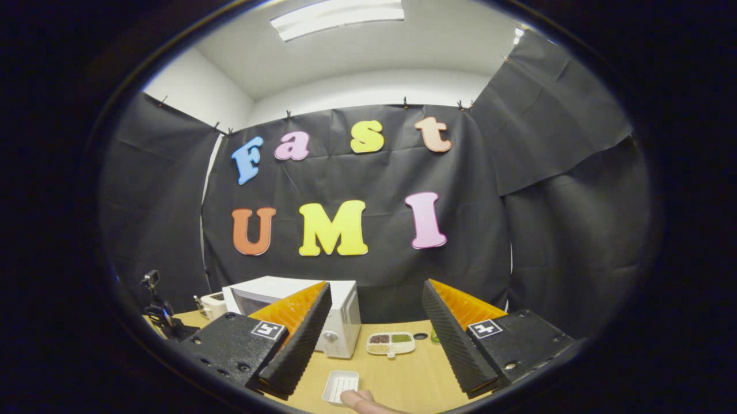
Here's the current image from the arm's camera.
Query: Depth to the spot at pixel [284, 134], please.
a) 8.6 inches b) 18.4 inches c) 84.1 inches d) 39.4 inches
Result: d
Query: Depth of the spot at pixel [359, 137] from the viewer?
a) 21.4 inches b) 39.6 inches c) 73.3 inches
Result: b
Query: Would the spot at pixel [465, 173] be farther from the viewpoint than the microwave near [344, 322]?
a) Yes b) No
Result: a
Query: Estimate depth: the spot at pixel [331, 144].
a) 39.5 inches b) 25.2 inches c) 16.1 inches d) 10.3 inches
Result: a
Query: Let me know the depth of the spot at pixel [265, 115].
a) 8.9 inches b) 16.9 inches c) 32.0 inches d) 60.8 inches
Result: d
